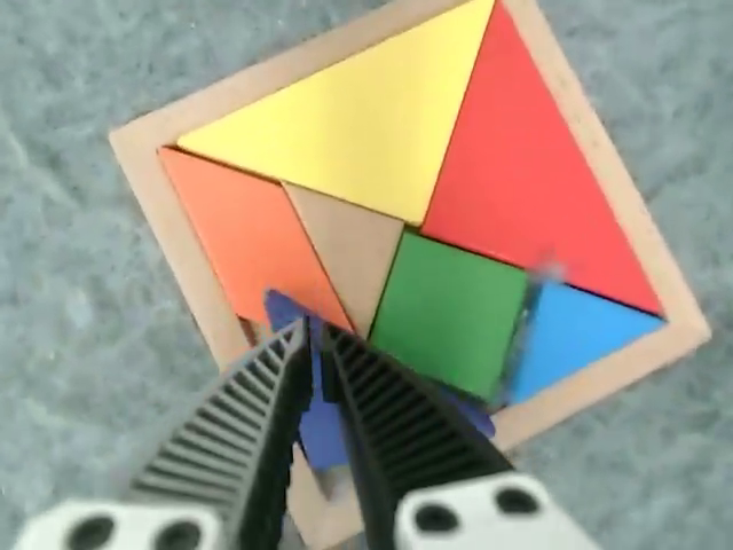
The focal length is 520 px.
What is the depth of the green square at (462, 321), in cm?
13.4
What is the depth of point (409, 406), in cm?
9.8
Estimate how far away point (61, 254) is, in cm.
14.3
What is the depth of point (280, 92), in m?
0.14
